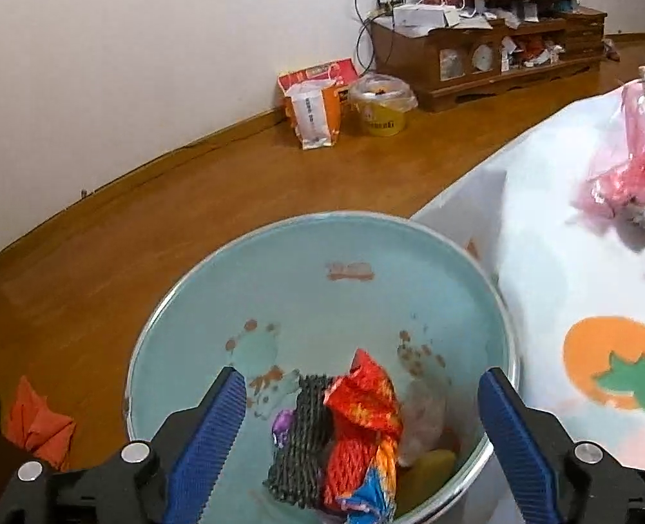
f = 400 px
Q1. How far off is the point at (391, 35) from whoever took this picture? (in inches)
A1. 64.3 in.

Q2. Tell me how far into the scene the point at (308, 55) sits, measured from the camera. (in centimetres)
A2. 177.1 cm.

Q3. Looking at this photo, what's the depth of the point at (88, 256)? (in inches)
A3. 58.0 in.

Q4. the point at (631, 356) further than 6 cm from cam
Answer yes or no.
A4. Yes.

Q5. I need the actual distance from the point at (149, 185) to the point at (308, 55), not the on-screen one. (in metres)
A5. 0.989 m.

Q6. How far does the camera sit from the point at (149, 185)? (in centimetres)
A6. 175.6 cm.

